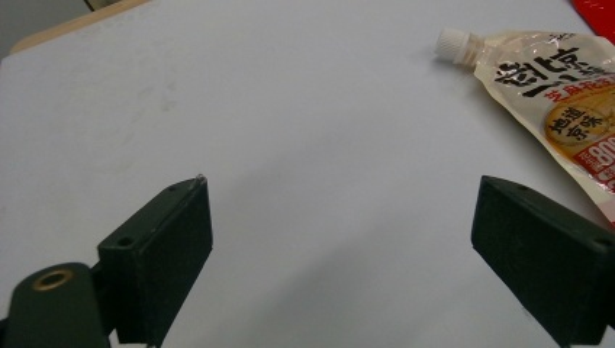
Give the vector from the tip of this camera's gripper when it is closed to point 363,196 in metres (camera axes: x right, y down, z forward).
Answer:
(0.019, 0.004, 0.051)

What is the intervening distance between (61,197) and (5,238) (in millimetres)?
34

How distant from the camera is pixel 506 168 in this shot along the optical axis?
0.533 ft

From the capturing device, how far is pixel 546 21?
0.23 metres

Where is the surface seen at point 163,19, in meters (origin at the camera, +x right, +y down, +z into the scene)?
(-0.143, -0.153, 0.309)

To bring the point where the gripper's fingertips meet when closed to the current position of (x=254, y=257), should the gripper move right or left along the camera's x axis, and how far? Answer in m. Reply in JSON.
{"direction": "left", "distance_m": 0.036}

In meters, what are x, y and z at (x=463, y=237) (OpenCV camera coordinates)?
(0.072, 0.029, 0.145)

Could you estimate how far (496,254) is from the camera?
87 millimetres

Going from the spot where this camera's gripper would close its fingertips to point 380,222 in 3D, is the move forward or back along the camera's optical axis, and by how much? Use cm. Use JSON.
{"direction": "forward", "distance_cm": 4.2}

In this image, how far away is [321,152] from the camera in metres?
0.19

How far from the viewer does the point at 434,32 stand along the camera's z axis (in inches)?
9.35

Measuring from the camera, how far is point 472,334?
12.3cm

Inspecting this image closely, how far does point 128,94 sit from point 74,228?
11.4 centimetres

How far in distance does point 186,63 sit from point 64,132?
10.4 cm

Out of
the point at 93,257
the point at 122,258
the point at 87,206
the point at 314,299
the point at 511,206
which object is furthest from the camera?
the point at 87,206

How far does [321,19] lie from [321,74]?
0.07m

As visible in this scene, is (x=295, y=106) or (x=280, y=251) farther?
(x=295, y=106)

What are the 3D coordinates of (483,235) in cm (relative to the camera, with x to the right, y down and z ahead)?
(5.2, 1.8, 9.2)

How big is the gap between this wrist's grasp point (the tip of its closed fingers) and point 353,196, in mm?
54

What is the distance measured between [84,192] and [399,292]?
0.624ft

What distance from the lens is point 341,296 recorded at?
5.42 inches

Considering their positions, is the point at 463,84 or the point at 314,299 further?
the point at 463,84

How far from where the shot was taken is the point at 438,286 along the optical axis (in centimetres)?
13.5

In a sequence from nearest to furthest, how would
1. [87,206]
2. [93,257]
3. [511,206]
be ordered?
[511,206], [93,257], [87,206]

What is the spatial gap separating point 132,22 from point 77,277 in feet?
1.09

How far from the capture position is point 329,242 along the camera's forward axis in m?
0.15

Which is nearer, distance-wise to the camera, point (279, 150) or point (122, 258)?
point (122, 258)
